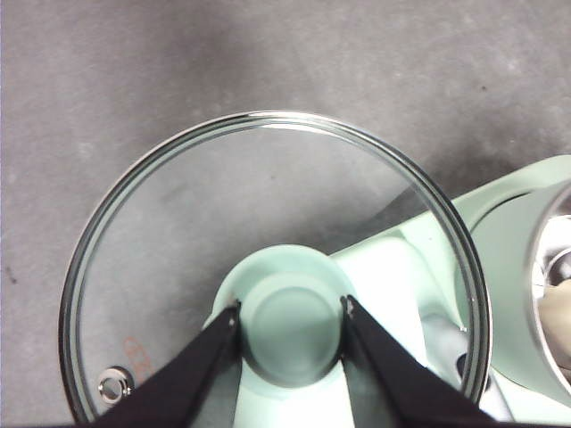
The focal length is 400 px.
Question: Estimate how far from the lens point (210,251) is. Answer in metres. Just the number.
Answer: 0.355

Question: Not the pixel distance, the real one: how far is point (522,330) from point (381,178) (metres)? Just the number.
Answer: 0.182

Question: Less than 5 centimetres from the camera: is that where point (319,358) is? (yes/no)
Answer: No.

